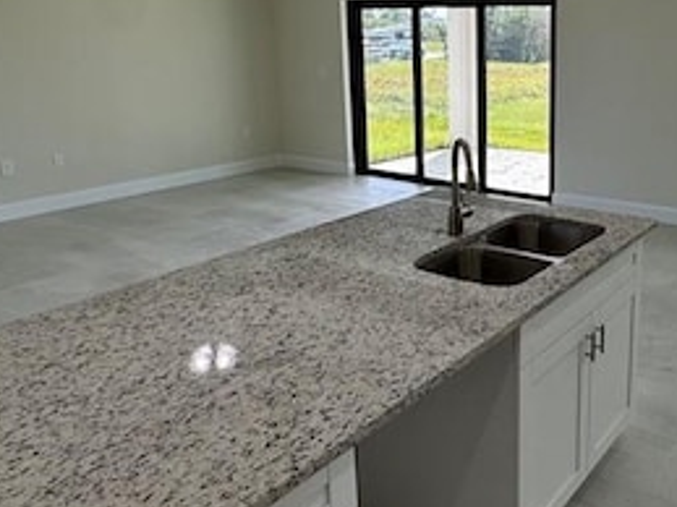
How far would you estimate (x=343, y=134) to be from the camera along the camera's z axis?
7.46 metres

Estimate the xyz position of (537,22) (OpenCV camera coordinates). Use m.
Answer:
(1.79, -2.11, 5.47)

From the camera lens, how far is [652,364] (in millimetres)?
3017

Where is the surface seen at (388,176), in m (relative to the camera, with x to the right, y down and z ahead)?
(0.60, -0.87, 7.25)

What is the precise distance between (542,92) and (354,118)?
2.38 m

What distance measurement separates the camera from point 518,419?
1.78 m

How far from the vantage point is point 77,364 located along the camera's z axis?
1.66 meters

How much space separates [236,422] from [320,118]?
21.5 ft

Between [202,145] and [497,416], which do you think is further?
[202,145]

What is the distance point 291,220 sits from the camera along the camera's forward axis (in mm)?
5882

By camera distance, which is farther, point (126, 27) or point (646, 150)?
point (126, 27)

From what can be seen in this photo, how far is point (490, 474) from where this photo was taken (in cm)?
192

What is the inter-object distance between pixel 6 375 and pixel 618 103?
4.77 metres

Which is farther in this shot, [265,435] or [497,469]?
[497,469]

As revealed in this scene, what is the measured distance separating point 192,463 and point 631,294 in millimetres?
1630

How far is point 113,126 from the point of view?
271 inches

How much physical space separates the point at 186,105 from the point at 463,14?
10.0 feet

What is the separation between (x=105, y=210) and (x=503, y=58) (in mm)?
3845

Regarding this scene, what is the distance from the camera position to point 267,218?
6041 millimetres

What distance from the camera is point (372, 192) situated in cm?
673

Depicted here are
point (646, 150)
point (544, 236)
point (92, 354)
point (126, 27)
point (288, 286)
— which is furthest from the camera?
point (126, 27)

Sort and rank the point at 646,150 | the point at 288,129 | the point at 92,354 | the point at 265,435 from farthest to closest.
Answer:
the point at 288,129 > the point at 646,150 > the point at 92,354 > the point at 265,435

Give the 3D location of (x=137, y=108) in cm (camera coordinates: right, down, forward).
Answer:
(-182, -147, 700)
